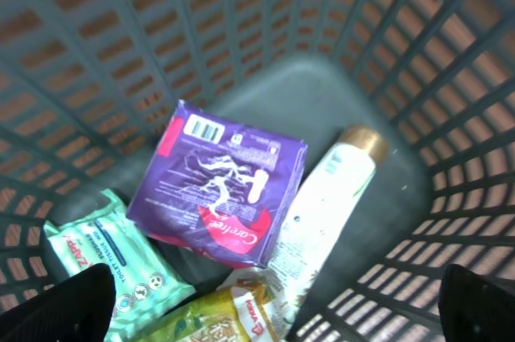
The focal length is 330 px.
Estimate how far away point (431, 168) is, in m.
0.335
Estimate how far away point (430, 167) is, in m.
0.335
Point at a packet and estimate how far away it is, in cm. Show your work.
Location: (100, 238)
Endpoints: (78, 220), (152, 320)
Apparent size = sqrt((152 - 78)^2 + (320 - 220)^2) = 124 px
Real size: about 11.2 cm
Depth = focal length * real size / apparent size = 330 * 11.2 / 124 = 29.8 cm
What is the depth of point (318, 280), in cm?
31.6
